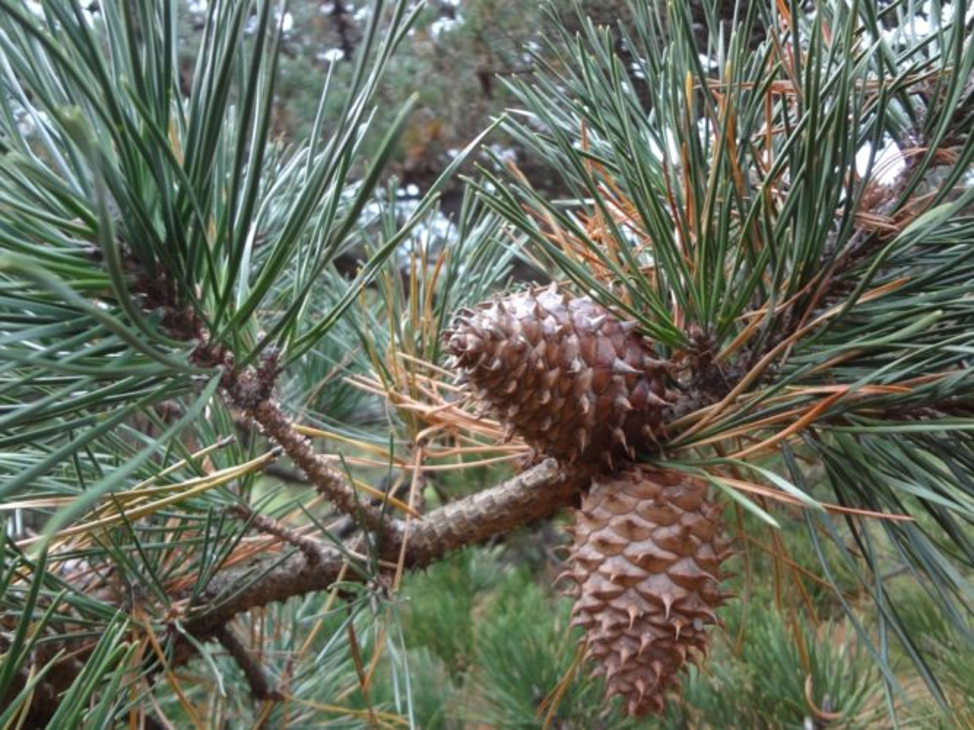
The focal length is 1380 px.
Operator: From the camera, how far is the large pine cone at <646, 578>?
Robot: 0.451 m.
Operator: From where this photo was taken, how far away is the pine branch at <415, 535>?
Robot: 0.519 m.
Operator: Need depth of the surface at <640, 495> from the camera.
Robot: Depth: 0.455 m.
Operator: Check whether the distance from the camera to the surface at <719, 300> is below 1 m.
Robot: yes
Operator: Say how far the pine branch at <415, 535> is from the large pine cone at <646, 578>.
Robot: 0.104 m or so.
Operator: please estimate depth for the surface at <536, 367>
Robot: It's about 0.443 m away.
Operator: The surface at <764, 410> — depth?
Robot: Estimated at 0.440 m.
